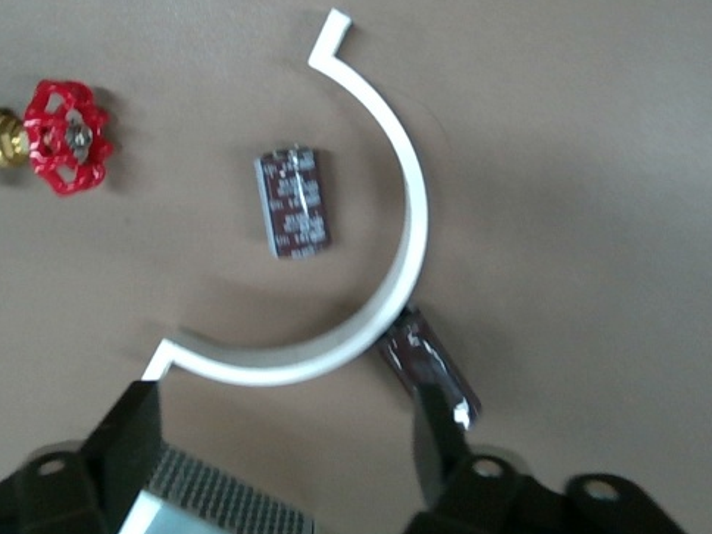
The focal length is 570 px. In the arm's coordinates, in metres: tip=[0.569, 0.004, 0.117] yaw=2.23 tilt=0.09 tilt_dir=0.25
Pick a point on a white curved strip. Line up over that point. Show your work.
White curved strip: pixel (311, 358)
Spot straight below the gripper: (310, 288)
Gap right in the picture ≈ 0.002 m
Gap up in the picture ≈ -0.029 m
Picture right, in the arm's axes = (cos(yaw), sin(yaw)) = (cos(2.23), sin(2.23)) = (-0.612, 0.790)
Picture up, in the arm's axes = (-sin(yaw), cos(yaw)) = (-0.790, -0.612)
Move = gap right × picture right + gap up × picture up = 0.002 × (-0.612, 0.790) + (-0.029) × (-0.790, -0.612) = (0.022, 0.019) m
Goal = tip + move = (0.569, 0.004) + (0.022, 0.019) = (0.591, 0.023) m
Length of the move = √(0.022² + 0.019²) = 0.029 m
Lined up to begin with (within 0.02 m)? 0.029 ≥ 0.02, so no
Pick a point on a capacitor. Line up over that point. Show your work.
Capacitor: pixel (289, 172)
Spot straight below the gripper: (310, 288)
Gap right in the picture ≈ -0.007 m
Gap up in the picture ≈ 0.061 m
Picture right, in the arm's axes = (cos(yaw), sin(yaw)) = (cos(2.23), sin(2.23)) = (-0.612, 0.790)
Picture up, in the arm's axes = (-sin(yaw), cos(yaw)) = (-0.790, -0.612)
Move = gap right × picture right + gap up × picture up = -0.007 × (-0.612, 0.790) + 0.061 × (-0.790, -0.612) = (-0.044, -0.043) m
Goal = tip + move = (0.569, 0.004) + (-0.044, -0.043) = (0.525, -0.039) m
Length of the move = √((-0.044)² + (-0.043)²) = 0.062 m
Lined up to begin with (within 0.02 m)? 0.062 ≥ 0.02, so no
